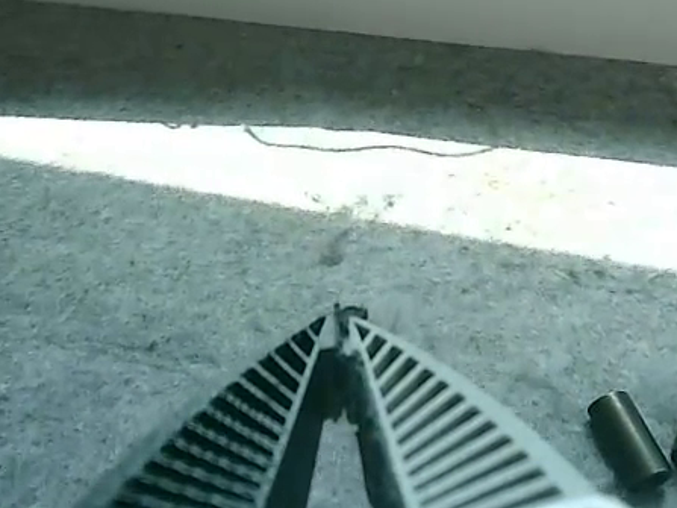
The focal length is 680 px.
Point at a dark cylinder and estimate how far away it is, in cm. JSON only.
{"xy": [629, 446], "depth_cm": 25.5}
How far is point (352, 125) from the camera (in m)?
0.421
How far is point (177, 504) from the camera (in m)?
0.085
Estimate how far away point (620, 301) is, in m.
0.323
